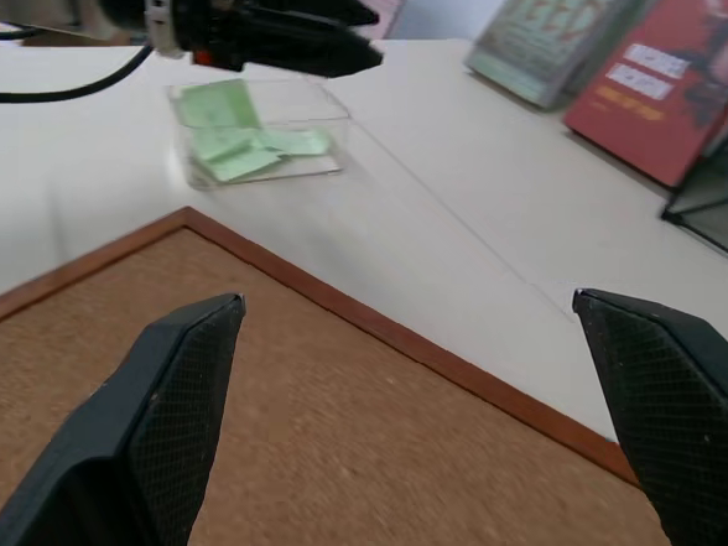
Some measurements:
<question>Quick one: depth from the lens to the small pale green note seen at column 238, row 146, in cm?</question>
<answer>40.8</answer>
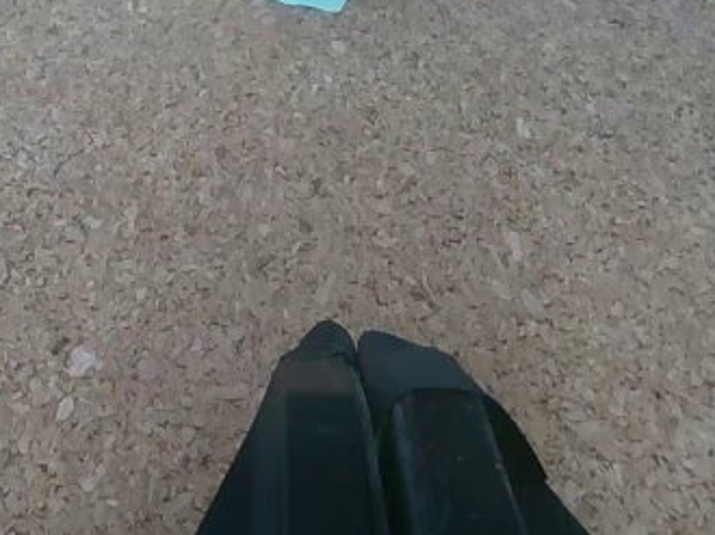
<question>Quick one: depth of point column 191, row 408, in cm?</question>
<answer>10.2</answer>
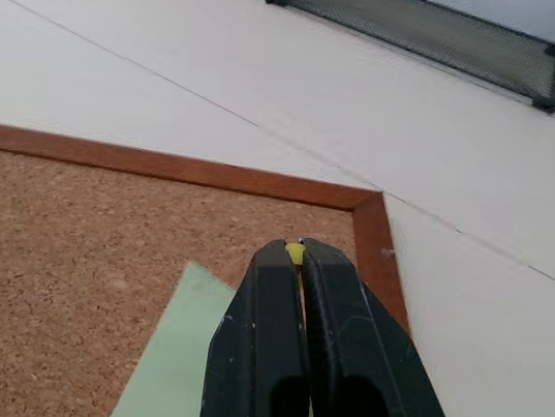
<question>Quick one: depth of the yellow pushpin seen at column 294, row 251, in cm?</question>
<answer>8.9</answer>
